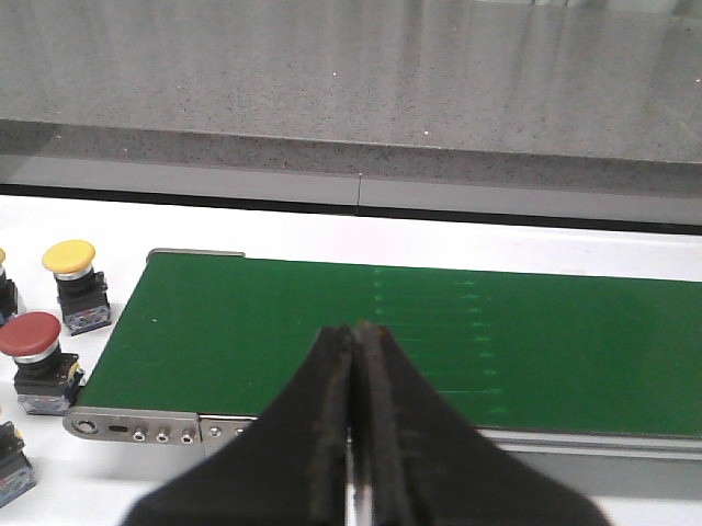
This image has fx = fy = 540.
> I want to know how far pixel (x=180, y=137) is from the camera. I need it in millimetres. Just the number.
565
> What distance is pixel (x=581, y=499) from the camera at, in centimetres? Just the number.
6.1
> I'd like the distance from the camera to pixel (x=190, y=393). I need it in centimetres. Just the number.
33.8
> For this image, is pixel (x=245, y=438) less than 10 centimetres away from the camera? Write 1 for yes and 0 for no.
1
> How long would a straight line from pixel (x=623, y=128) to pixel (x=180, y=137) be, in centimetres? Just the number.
49.4
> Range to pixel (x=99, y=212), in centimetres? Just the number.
60.1
